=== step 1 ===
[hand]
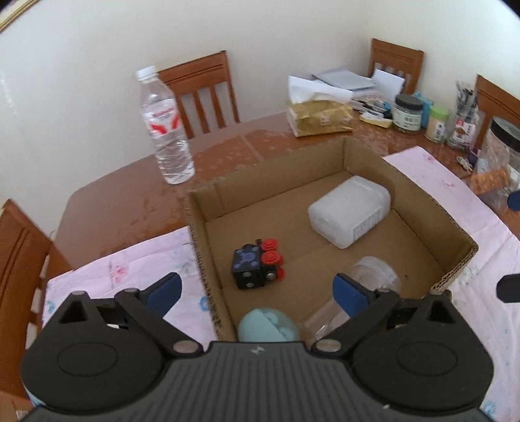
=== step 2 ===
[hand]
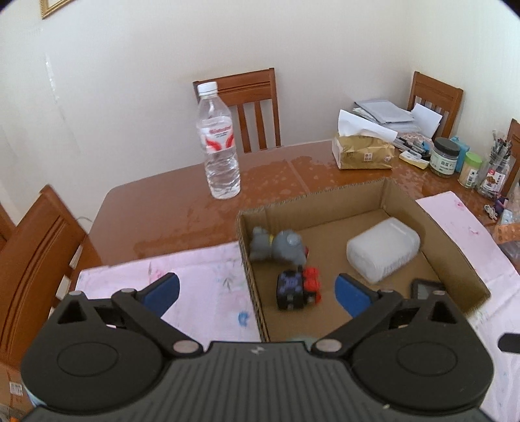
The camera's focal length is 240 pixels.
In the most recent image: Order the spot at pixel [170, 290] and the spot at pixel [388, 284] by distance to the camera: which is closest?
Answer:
The spot at pixel [170, 290]
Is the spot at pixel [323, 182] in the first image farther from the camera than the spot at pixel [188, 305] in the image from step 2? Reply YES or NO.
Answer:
YES
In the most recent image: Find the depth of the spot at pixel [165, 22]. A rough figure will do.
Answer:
About 764 mm
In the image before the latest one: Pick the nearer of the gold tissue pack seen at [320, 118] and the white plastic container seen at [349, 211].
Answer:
The white plastic container
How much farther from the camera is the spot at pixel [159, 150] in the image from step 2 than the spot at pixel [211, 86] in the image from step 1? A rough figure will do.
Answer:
166 mm
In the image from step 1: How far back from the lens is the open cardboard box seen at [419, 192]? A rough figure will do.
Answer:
About 232 mm
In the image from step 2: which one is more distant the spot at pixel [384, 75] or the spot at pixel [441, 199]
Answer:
The spot at pixel [384, 75]
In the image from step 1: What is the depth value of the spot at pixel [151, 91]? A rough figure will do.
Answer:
About 324 mm
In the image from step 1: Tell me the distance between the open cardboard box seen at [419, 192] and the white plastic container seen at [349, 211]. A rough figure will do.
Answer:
About 90 mm
